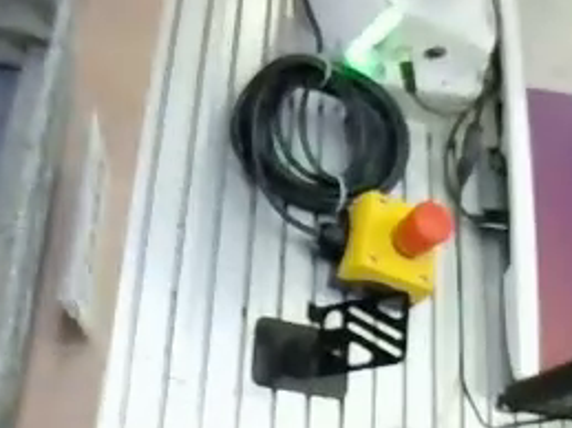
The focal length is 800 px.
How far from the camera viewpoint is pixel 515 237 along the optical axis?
73.8 cm

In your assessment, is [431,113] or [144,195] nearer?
[144,195]

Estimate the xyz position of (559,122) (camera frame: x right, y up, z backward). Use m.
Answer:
(0.282, 0.101, -0.799)

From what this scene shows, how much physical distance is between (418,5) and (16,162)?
1.385ft

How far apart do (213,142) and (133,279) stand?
152 mm

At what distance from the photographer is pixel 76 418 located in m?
0.429

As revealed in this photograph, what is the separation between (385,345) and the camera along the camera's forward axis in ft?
1.868

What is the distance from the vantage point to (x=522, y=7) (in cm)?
86.5

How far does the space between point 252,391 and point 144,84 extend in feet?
0.831

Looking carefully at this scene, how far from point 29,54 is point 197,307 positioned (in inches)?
9.71

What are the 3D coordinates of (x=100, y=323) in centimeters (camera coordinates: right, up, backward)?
(-10.9, -6.3, -46.0)

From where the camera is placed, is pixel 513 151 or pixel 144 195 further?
pixel 513 151

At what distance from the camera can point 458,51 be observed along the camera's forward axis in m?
0.789

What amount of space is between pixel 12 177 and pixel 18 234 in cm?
11.5

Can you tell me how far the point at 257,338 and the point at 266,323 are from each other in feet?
0.050

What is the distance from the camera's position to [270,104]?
71.3 centimetres

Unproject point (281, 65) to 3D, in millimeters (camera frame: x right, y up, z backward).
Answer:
(-3, 136, -722)

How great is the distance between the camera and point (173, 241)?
0.650 m

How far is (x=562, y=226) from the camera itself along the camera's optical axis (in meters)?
0.741

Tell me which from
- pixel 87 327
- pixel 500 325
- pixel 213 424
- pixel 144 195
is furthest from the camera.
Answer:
pixel 500 325

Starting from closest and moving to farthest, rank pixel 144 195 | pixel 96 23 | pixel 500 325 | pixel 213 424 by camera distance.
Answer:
pixel 96 23 → pixel 213 424 → pixel 144 195 → pixel 500 325

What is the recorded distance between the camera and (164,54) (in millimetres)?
728

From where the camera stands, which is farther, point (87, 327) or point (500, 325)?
point (500, 325)
